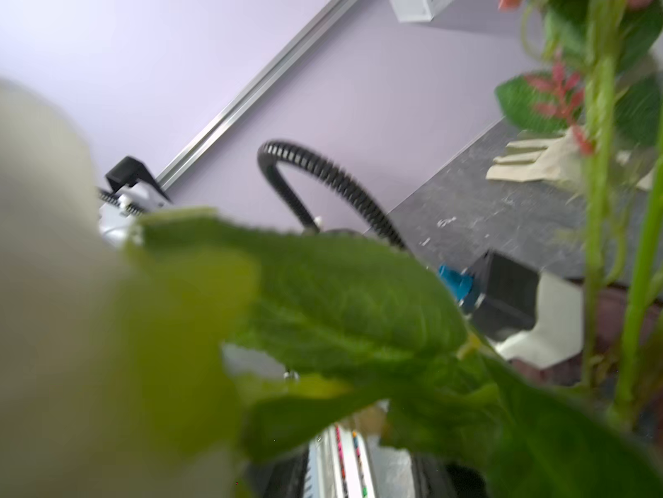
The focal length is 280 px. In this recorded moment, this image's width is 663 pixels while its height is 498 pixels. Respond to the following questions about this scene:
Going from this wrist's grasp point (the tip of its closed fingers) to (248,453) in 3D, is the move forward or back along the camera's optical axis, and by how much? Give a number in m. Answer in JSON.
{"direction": "back", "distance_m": 0.030}

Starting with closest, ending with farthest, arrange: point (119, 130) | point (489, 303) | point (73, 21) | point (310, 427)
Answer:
point (310, 427)
point (489, 303)
point (73, 21)
point (119, 130)

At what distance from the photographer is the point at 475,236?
18.39 inches

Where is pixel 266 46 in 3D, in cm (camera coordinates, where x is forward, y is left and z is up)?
(52.7, 12.0, 35.4)

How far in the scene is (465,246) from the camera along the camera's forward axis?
472 millimetres

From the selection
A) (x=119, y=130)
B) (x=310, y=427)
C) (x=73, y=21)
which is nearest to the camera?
(x=310, y=427)

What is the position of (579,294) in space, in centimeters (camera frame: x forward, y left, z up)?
(11.7, -11.3, -1.9)

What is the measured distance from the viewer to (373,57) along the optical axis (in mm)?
546

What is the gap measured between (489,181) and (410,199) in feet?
0.588

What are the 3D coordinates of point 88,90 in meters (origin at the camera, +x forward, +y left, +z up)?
(0.555, 0.450, 0.276)

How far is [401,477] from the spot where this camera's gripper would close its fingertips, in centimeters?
34.4

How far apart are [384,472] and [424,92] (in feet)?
2.103

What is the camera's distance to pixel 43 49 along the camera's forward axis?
52.2cm

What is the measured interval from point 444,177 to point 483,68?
224mm

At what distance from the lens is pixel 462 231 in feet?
1.621

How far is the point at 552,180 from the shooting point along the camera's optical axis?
1.390 ft

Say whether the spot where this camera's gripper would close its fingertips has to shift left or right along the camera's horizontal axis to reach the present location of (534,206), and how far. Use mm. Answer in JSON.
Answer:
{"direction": "right", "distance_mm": 321}

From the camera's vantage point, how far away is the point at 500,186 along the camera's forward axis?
49.0 cm

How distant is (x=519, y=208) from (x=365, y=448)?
1.387 feet

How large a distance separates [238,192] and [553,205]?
618mm

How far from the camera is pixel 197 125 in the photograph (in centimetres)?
58.7

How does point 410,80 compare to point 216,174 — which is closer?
point 410,80

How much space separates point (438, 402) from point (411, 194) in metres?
0.669

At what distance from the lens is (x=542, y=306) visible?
0.372ft

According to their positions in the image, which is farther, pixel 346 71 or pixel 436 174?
pixel 436 174

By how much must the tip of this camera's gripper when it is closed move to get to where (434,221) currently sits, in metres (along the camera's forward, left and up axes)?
(0.462, -0.205, 0.102)

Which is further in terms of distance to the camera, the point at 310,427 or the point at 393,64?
the point at 393,64
